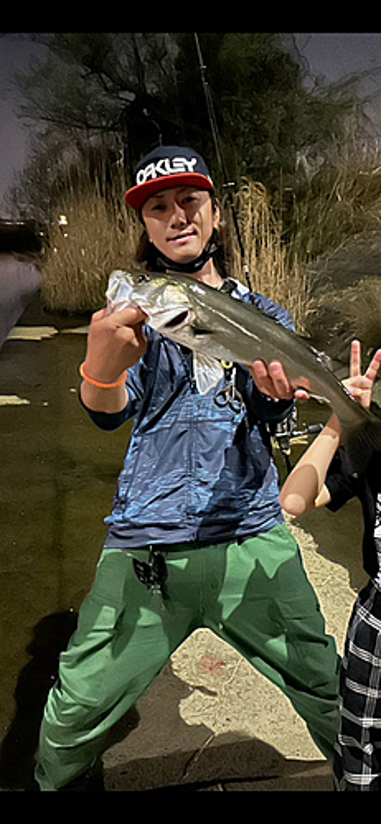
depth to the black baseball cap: 2.55 m.
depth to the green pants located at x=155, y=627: 2.64 m.
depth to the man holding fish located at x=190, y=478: 2.63 m.
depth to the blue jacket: 2.62 m.
